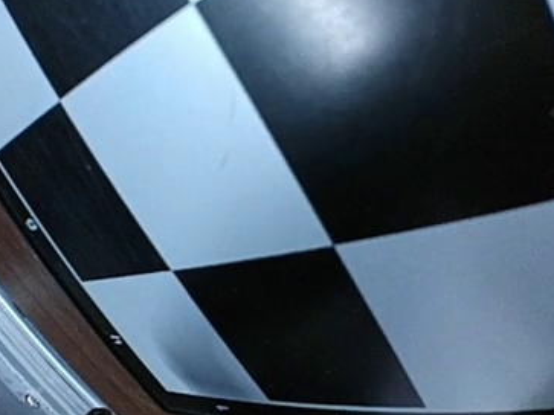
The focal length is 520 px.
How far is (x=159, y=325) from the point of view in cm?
9.8

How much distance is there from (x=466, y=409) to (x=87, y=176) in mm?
69

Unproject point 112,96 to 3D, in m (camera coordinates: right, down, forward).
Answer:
(-0.022, -0.015, 0.067)

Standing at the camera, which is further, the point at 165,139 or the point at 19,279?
the point at 19,279

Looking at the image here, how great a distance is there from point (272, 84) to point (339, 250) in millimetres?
22

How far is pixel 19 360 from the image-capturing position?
238mm

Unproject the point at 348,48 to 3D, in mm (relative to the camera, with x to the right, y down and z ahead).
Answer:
(7, -15, 48)

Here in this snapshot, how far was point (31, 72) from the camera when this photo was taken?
7.2cm

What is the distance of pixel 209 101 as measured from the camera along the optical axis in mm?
59

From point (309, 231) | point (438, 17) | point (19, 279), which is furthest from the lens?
point (19, 279)

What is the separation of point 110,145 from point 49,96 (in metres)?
0.013

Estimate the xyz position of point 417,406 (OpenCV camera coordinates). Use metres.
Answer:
(0.022, 0.032, 0.076)

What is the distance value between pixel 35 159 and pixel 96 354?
0.110 metres

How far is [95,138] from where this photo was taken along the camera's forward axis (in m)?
0.073

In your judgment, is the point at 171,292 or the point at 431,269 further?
the point at 171,292

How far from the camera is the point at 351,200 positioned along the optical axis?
58 millimetres

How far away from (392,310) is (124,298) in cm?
5.6

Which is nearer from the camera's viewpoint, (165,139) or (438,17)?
(438,17)

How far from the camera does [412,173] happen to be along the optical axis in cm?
5.2

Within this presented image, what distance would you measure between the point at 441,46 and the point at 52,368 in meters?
0.225

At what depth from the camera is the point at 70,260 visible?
10.1 centimetres

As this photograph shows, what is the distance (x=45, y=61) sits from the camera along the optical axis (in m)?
0.069

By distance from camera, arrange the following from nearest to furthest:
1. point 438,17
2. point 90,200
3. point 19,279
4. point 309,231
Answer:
1. point 438,17
2. point 309,231
3. point 90,200
4. point 19,279
